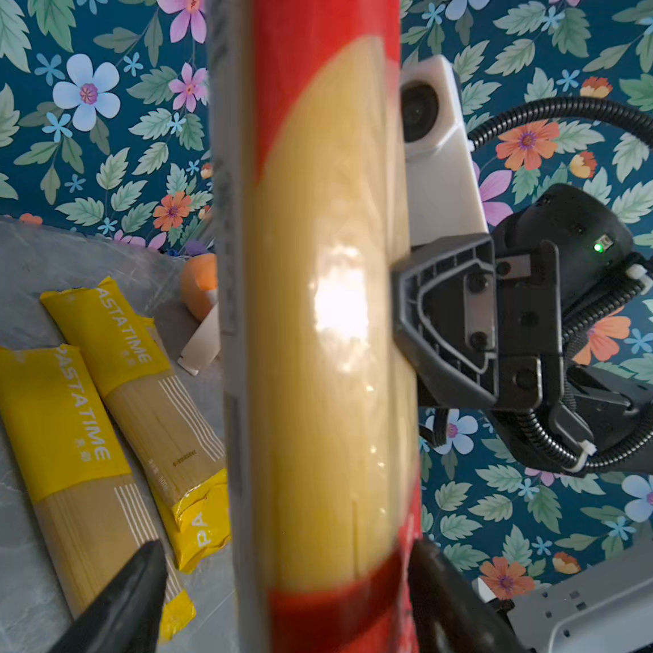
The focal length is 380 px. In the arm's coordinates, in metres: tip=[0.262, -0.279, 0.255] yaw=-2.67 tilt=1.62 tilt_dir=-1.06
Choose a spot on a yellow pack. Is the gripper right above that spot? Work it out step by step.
Yellow pack: at (92, 511)
Going straight down, the gripper lands at: (288, 563)
Gap right in the image ≈ -0.023 m
Gap up in the image ≈ 0.162 m
Image right, in the arm's axes = (cos(yaw), sin(yaw)) = (cos(-2.67), sin(-2.67)) = (-0.891, -0.454)
Image up, in the arm's axes = (-sin(yaw), cos(yaw)) = (0.454, -0.891)
Move = gap right × image right + gap up × image up = -0.023 × (-0.891, -0.454) + 0.162 × (0.454, -0.891) = (0.094, -0.134) m
Goal = tip + move = (0.262, -0.279) + (0.094, -0.134) = (0.356, -0.413) m
Distance to move = √(0.094² + (-0.134)²) = 0.164 m
Lined up (within 0.02 m)? 0.164 ≥ 0.02, so no
